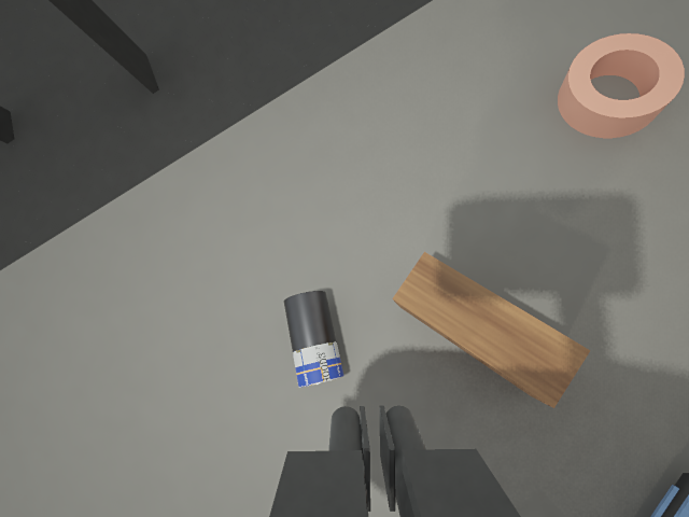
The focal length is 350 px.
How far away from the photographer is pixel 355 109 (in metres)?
0.25

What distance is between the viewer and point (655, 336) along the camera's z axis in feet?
0.56

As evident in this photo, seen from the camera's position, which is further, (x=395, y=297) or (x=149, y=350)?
(x=149, y=350)

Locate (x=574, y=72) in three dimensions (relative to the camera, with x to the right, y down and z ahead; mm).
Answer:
(130, -105, 195)

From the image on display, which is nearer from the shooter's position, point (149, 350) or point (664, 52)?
point (664, 52)

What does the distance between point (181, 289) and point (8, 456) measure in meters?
0.18

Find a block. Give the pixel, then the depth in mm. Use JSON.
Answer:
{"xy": [491, 330], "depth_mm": 157}

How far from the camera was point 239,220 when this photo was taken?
251mm

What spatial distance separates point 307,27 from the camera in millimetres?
1535

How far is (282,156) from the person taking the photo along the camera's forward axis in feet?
0.83

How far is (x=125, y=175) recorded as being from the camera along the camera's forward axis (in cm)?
159.6

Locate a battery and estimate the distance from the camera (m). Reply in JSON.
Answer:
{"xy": [312, 338], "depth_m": 0.189}

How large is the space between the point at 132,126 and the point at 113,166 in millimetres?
214

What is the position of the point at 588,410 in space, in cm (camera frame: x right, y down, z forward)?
(12.1, 7.5, 17.2)

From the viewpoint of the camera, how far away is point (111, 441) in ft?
0.77

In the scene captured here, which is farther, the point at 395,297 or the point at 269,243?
the point at 269,243

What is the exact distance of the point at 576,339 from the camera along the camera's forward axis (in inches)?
7.09

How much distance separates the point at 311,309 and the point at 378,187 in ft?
0.30

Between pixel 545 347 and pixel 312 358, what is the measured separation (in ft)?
0.36
